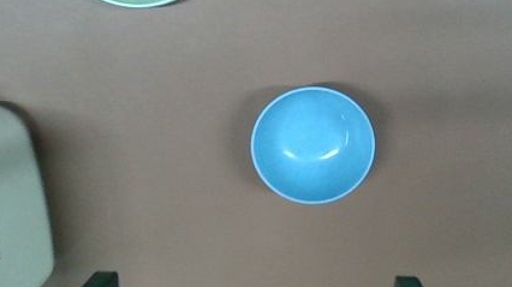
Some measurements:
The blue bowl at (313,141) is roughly 13.8 cm across.
